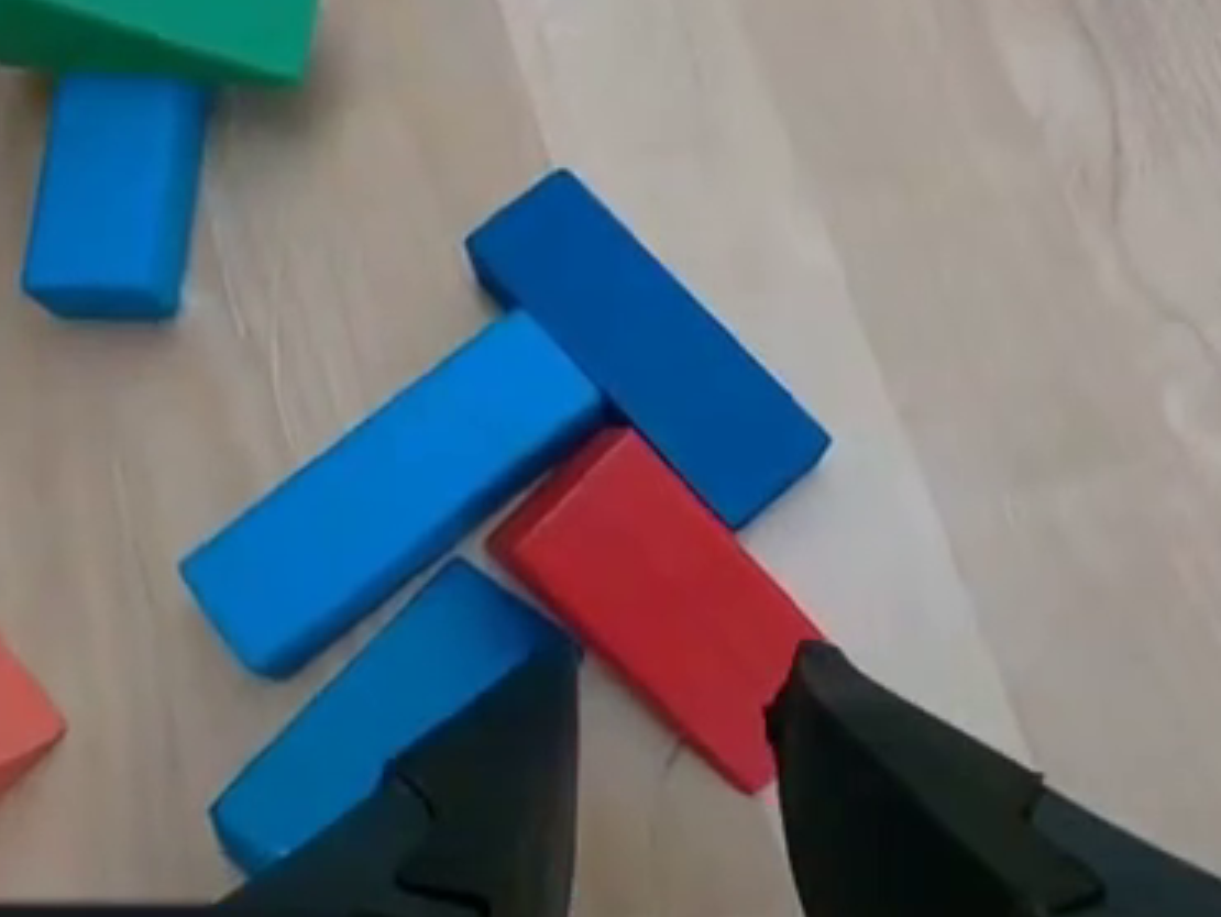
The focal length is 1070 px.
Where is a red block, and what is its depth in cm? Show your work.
Pixel: (615, 542)
Opposite edges: (619, 669), (740, 547)
Size in pixels = sqrt((740 - 619)**2 + (669 - 547)**2) = 172 px
Actual size ~ 2.8 cm
Depth = focal length * actual size / size in pixels = 1070 * 2.8 / 172 = 17.4 cm
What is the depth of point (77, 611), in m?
0.193
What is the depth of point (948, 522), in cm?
19.2
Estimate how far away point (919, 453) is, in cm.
19.6
